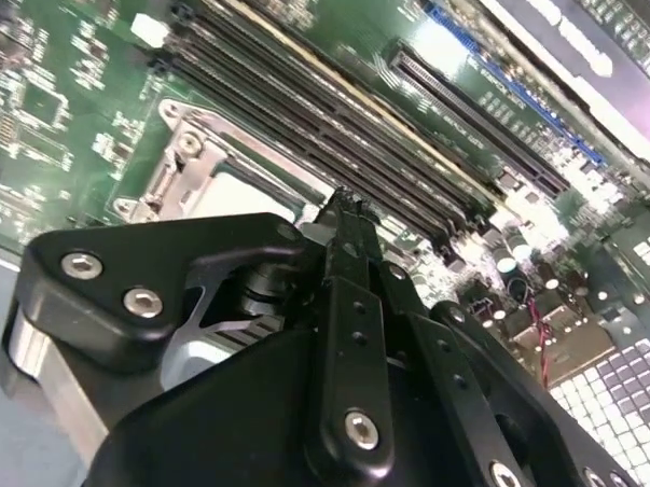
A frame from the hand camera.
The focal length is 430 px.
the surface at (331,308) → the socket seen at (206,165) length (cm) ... 11.1
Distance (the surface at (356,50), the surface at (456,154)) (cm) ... 5.8
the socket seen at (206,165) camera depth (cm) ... 17.6
